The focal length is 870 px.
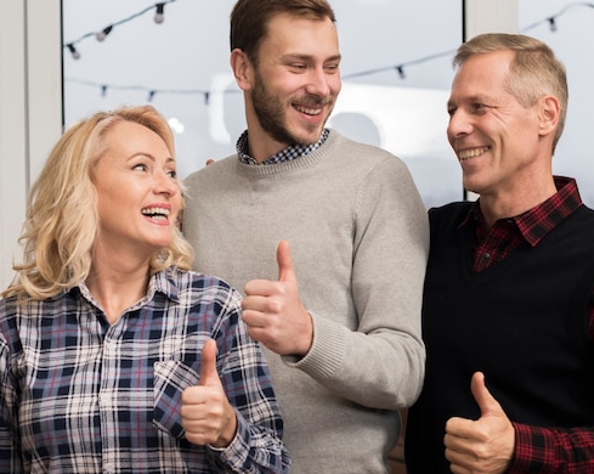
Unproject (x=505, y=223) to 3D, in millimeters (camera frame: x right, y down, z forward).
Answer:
(412, -28, 1707)

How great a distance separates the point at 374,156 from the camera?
1817 mm

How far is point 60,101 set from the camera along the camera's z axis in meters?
2.45

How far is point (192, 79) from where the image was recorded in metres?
2.47

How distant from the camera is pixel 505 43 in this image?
1.74 metres

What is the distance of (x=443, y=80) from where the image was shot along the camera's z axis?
8.17 ft

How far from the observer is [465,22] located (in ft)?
8.05

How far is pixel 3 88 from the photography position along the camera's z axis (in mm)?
2455

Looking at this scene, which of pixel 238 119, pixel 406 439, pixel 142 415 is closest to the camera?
pixel 142 415

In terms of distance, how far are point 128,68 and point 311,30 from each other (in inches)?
34.1

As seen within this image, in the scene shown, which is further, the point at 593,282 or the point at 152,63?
the point at 152,63

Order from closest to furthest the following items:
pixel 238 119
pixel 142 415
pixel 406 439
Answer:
pixel 142 415 → pixel 406 439 → pixel 238 119

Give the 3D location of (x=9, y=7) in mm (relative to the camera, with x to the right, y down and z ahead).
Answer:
(-792, -630, 2440)

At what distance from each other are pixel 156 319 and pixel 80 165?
12.8 inches

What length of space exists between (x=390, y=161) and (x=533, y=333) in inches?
18.6

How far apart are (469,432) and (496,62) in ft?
2.43

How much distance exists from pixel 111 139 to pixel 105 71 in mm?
860

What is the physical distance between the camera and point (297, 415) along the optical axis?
5.54 ft

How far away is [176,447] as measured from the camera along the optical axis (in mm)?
1538

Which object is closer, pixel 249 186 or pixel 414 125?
pixel 249 186

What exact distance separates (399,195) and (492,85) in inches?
11.1

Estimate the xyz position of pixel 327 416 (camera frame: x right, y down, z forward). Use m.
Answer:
(0.06, 0.35, 1.68)

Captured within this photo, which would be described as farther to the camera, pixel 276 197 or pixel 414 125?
pixel 414 125
